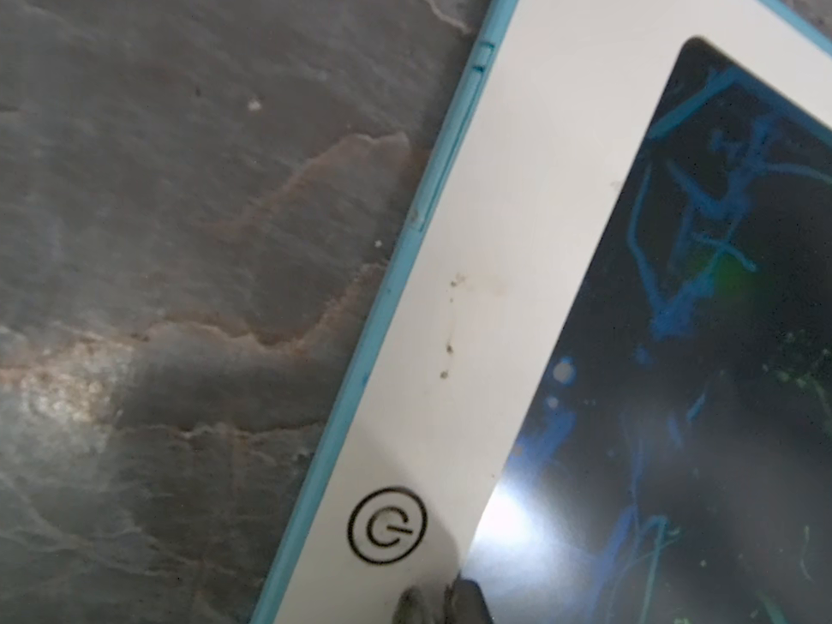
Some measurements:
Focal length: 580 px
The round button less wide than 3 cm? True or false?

True.

